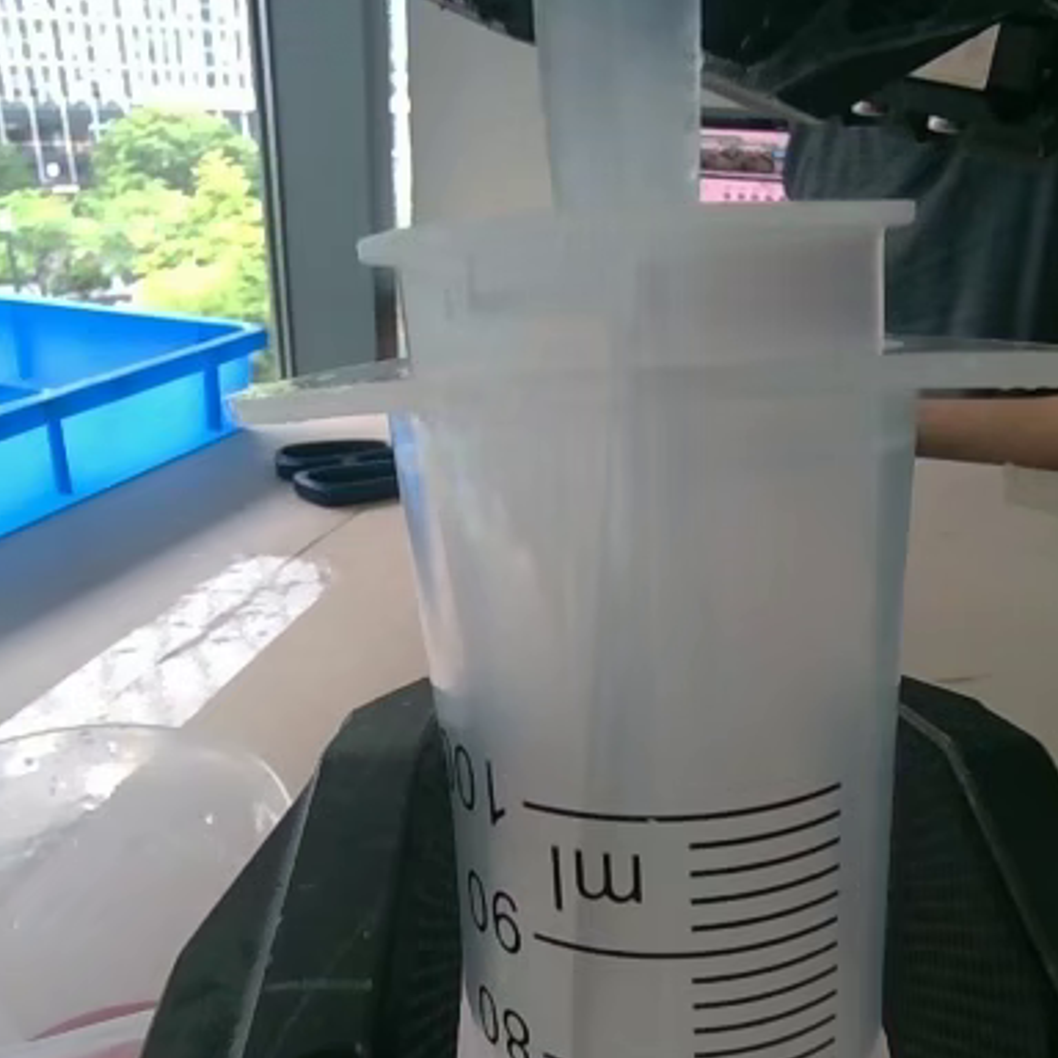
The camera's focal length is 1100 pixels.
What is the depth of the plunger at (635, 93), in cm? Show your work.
Physical span ≈ 1.0 cm
Edge pixels: (544, 97), (698, 91)
Span in the image = √((698 - 544)² + (97 - 91)²) = 154 px
Depth = focal length × physical span / span in the image = 1100 × 1.0 / 154 = 7.1 cm
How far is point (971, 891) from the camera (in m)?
0.071
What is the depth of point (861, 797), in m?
0.079
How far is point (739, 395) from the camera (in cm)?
6.9
